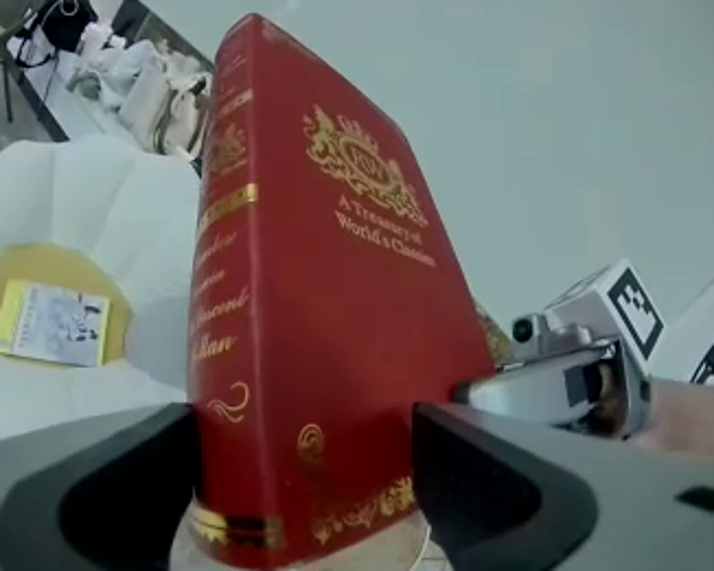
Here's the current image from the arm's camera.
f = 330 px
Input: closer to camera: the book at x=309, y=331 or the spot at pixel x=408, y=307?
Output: the book at x=309, y=331
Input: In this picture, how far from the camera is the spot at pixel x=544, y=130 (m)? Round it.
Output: The depth is 0.89 m.
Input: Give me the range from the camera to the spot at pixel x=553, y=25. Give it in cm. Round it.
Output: Its depth is about 78 cm.
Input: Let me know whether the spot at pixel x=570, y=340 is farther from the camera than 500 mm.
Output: Nope
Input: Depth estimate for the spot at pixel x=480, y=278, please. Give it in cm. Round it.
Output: Its depth is about 108 cm.
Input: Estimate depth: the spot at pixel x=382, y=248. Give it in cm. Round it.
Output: It's roughly 12 cm from the lens.
